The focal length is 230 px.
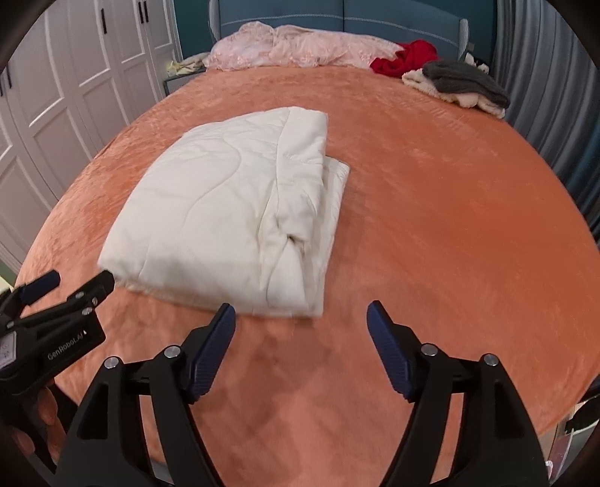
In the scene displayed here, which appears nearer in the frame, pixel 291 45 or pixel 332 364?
pixel 332 364

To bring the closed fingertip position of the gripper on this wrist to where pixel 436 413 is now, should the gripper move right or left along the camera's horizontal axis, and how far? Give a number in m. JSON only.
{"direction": "right", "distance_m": 0.038}

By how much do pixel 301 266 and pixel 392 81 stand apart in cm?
108.6

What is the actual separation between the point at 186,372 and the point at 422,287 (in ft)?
0.786

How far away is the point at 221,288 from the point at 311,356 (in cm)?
10.3

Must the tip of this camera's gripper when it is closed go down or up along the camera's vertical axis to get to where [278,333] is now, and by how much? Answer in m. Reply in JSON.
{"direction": "down", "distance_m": 0.047}

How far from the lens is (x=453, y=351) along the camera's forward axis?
0.181m

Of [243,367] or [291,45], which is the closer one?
[243,367]

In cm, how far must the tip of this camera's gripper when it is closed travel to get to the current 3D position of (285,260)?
3.7

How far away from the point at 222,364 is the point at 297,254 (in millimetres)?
130

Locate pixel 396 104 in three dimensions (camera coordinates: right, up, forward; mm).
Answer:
(297, 435, 579)

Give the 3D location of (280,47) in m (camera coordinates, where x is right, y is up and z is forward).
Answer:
(-0.109, 1.064, 0.902)

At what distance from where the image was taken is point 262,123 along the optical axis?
0.252m

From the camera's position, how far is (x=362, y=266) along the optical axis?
0.248 m

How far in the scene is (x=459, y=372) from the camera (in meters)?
0.061

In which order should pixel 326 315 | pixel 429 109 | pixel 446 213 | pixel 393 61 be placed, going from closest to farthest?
pixel 326 315 < pixel 446 213 < pixel 429 109 < pixel 393 61

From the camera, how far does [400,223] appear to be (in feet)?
0.939

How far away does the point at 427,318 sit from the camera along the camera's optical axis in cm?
20.7

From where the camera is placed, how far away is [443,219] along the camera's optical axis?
0.952 ft

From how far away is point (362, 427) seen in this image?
148mm

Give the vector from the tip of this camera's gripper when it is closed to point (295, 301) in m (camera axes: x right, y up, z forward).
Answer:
(-0.004, -0.002, 0.025)

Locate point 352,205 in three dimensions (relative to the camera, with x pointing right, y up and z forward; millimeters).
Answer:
(71, 54, 307)

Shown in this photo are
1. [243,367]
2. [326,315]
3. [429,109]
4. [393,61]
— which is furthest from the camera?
[393,61]

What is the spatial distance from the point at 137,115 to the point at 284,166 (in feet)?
5.601

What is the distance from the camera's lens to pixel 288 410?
0.162 m

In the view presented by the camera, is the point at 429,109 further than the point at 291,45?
No

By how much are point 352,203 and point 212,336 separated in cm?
26.6
